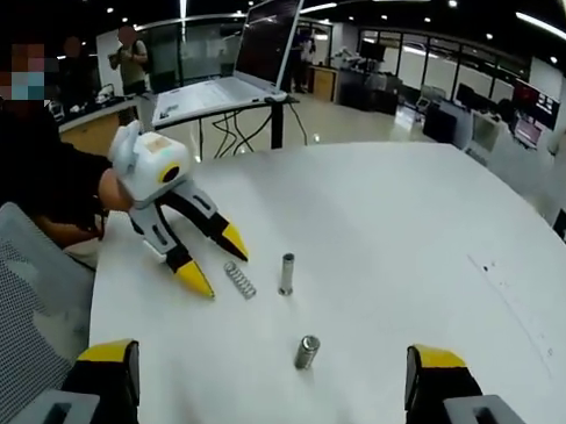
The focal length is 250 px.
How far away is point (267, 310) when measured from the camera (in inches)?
9.90

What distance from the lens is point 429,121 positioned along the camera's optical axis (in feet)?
12.27

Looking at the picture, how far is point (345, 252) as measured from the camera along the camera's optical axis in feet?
1.08

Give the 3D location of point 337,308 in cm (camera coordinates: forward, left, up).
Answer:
(25.8, -6.3, -10.7)

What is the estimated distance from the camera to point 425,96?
4572 mm

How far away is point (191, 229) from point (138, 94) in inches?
78.88

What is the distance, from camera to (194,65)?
4512 millimetres

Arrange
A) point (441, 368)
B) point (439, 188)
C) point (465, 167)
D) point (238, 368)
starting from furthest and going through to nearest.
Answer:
point (465, 167)
point (439, 188)
point (238, 368)
point (441, 368)

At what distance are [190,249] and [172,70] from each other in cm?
566.9

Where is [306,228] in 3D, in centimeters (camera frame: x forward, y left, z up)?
(36.6, -3.5, -2.4)

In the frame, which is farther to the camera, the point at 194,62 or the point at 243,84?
the point at 194,62

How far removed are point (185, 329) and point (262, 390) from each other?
0.10m

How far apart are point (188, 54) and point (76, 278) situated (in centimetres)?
572.9

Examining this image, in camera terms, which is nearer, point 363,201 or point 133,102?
point 363,201

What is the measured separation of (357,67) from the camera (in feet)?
14.71

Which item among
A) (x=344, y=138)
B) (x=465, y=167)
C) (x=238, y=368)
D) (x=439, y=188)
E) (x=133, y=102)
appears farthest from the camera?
(x=344, y=138)

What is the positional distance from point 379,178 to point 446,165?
0.34m

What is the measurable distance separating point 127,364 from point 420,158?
784 mm

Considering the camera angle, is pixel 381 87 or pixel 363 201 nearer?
pixel 363 201

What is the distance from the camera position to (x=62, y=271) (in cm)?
21.5

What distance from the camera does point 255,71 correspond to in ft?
1.73

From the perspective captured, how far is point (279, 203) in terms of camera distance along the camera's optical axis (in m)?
0.41

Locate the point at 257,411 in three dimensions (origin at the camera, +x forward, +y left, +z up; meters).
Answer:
(0.162, 0.020, -0.173)
